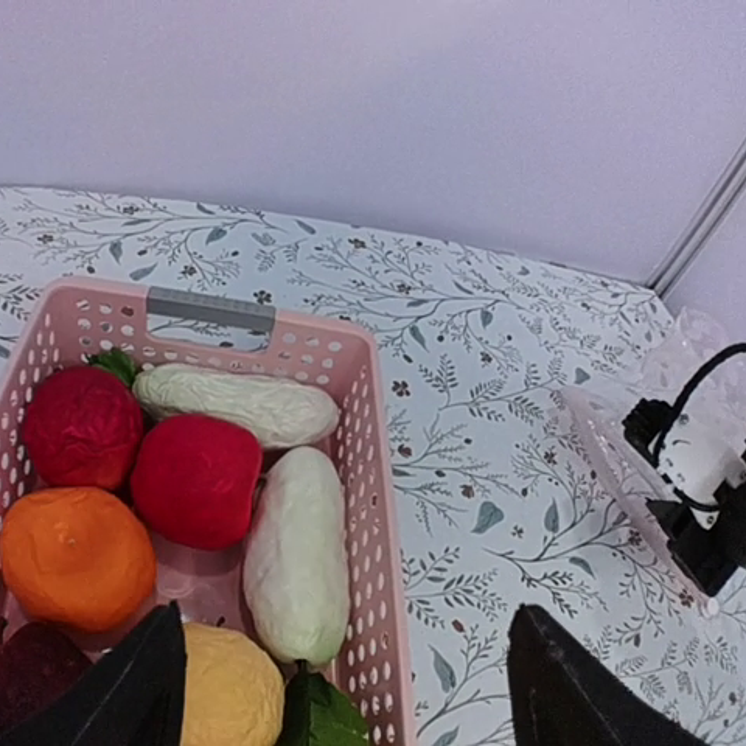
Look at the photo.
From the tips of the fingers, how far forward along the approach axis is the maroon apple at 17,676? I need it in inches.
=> About 1.1 inches.
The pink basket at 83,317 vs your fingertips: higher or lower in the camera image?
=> In the camera image, the pink basket at 83,317 appears higher than the fingertips.
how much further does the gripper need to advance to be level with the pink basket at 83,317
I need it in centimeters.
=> 22.5 centimeters more.
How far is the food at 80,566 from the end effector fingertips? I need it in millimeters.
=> Distance is 176 millimeters.
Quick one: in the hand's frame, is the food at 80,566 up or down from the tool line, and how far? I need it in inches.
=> In the gripper's frame, the vertical correction needed to align with the food at 80,566 is 3.5 inches down.
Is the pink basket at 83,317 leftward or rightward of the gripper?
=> Left, no doubt.
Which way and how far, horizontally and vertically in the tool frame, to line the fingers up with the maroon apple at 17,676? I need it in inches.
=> Move 5.2 inches to the left and 3.8 inches down.
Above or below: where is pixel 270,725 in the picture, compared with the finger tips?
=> In the picture, pixel 270,725 is below the finger tips.
